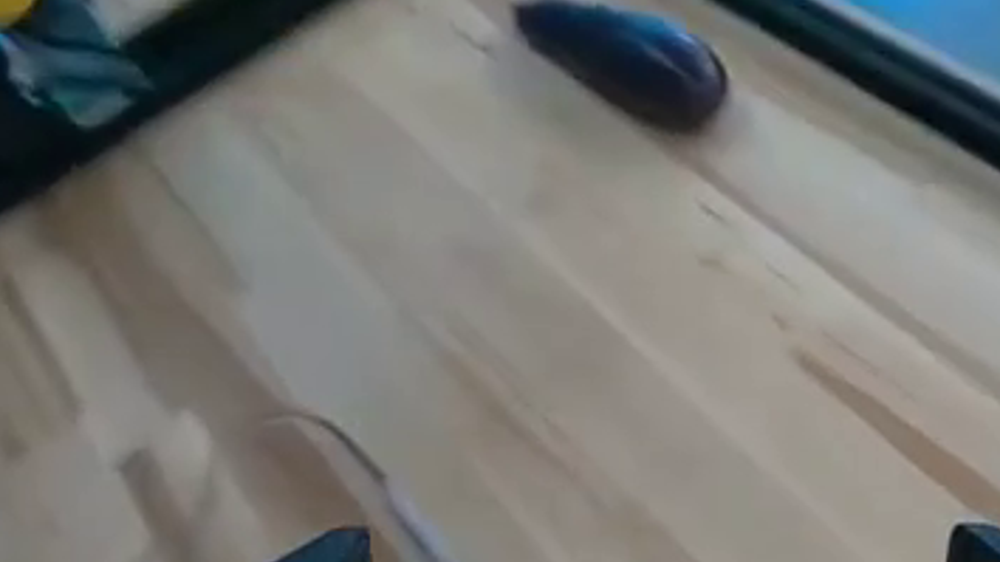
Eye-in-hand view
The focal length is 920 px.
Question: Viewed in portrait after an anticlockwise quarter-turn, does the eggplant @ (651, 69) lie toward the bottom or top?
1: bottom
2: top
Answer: 2

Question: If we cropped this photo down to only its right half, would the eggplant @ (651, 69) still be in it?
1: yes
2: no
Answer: 1

